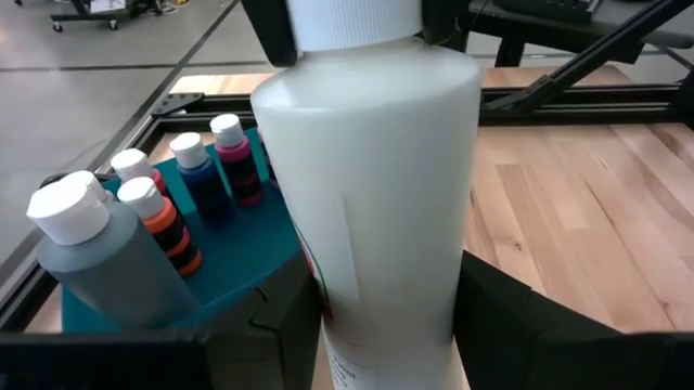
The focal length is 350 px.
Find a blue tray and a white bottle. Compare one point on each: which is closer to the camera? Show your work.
Blue tray: at (246, 249), depth ~ 35.0 cm
White bottle: at (367, 113), depth ~ 5.8 cm
Compare the depths: 5.8 < 35.0
Closer to the camera: white bottle
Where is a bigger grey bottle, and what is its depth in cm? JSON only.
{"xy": [102, 256], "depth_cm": 17.8}
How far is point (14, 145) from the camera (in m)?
1.979
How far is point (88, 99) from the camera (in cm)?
233.5
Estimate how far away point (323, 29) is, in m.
0.062
